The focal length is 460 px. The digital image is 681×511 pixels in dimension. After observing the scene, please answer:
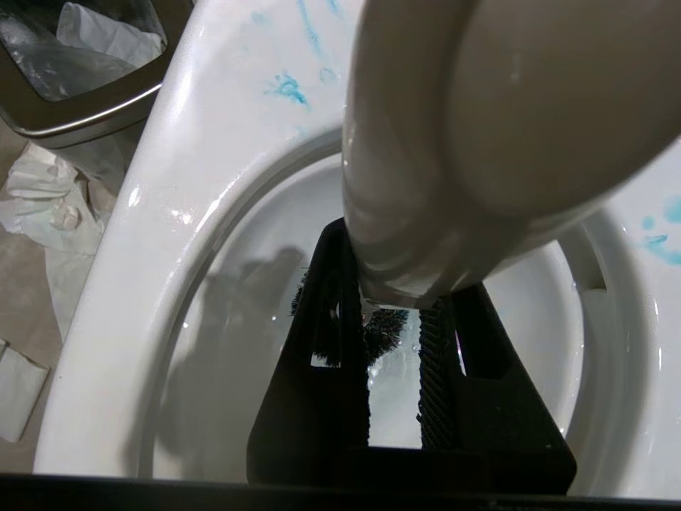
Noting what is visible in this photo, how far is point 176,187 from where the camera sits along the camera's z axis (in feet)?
0.798

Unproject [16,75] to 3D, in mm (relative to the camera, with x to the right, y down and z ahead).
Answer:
(-253, -140, 358)

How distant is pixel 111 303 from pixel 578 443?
0.312 metres

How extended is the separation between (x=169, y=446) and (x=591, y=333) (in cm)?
30.2

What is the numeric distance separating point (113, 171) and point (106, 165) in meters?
0.019

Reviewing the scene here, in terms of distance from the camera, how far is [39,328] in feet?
2.079

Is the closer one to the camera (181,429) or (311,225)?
(181,429)

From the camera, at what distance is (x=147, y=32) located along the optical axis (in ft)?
1.600

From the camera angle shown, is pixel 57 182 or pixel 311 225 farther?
pixel 57 182

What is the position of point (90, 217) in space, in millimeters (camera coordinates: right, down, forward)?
(-339, -52, 624)

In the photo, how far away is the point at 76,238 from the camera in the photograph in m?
0.628

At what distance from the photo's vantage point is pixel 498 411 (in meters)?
0.078

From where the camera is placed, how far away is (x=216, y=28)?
24.9cm

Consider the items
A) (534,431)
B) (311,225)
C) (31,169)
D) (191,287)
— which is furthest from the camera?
(31,169)

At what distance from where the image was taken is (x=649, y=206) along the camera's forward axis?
0.920 feet

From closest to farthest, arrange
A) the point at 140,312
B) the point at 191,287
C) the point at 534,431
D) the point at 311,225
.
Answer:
the point at 534,431, the point at 140,312, the point at 191,287, the point at 311,225

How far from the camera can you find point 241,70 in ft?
0.821

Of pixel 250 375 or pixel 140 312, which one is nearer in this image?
pixel 140 312

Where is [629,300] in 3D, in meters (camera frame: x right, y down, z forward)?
(0.185, 0.029, 0.292)

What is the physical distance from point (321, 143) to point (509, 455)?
22.7 centimetres

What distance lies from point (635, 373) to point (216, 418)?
28.7 centimetres

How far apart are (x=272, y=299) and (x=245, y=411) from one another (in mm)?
91

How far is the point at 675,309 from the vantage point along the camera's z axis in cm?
28.1
